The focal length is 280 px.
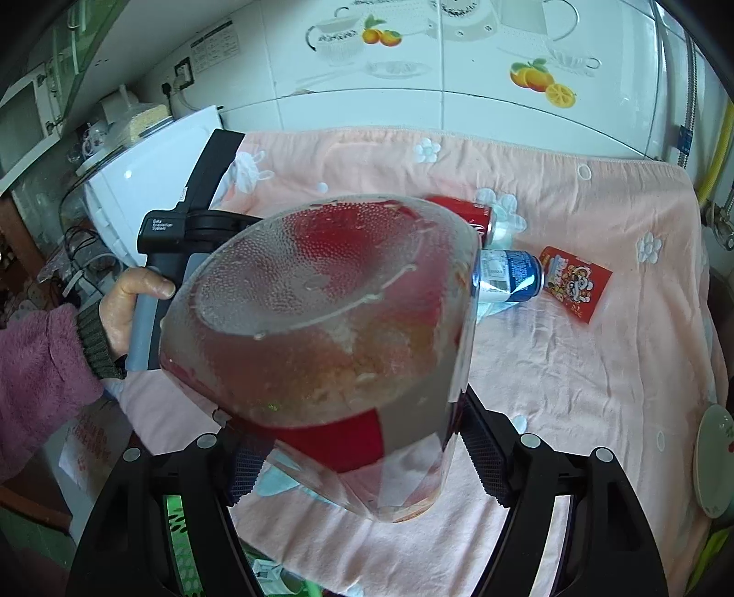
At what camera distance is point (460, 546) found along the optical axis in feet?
0.55

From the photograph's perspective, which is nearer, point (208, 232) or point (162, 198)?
point (208, 232)

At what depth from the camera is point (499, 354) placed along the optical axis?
0.29 m

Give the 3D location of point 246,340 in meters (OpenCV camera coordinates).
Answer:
(-0.035, 0.008, 0.076)

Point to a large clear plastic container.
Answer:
(321, 321)

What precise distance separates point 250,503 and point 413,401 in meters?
0.23

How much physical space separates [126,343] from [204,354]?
0.18 meters

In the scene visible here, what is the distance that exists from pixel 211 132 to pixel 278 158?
0.16m

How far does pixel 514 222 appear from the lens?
37.2 cm

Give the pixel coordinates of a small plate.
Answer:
[720,459]

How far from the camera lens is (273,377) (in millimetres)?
69

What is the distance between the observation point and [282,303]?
8.7cm

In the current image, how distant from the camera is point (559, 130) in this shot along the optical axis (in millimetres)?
265

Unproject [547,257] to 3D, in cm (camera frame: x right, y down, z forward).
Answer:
(23.7, -7.2, 31.0)

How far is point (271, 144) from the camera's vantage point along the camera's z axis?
0.48 m

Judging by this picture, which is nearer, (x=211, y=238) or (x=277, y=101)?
(x=211, y=238)

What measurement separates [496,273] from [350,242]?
0.25 m

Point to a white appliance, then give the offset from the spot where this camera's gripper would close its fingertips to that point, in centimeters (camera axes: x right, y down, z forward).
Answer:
(147, 183), offset (-38.4, -26.2, 21.7)

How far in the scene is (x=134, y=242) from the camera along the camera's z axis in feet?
1.20
